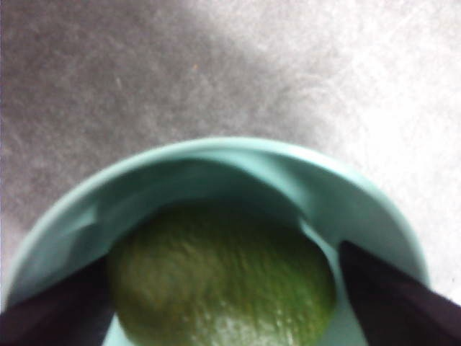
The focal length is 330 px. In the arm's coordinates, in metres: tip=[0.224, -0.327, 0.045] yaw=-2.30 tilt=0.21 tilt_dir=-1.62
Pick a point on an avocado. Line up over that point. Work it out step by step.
Avocado: pixel (219, 277)
Spot straight below the gripper: (238, 251)
Gap right in the image ≈ -0.010 m
Gap up in the image ≈ 0.007 m, ignoring height (the point only appears below the landing spot because of the viewpoint)
Image right, in the arm's axes = (cos(yaw), sin(yaw)) = (cos(-2.30), sin(-2.30)) = (-0.666, -0.746)
Image up, in the arm's axes = (-sin(yaw), cos(yaw)) = (0.746, -0.666)
Move = gap right · image right + gap up · image up = -0.010 · (-0.666, -0.746) + 0.007 · (0.746, -0.666) = (0.012, 0.003) m
Goal = tip + move = (0.224, -0.327) + (0.012, 0.003) = (0.236, -0.324) m
Distance to move = √(0.012² + 0.003²) = 0.012 m
Lined up already (within 0.02 m)? 0.012 < 0.02, so yes
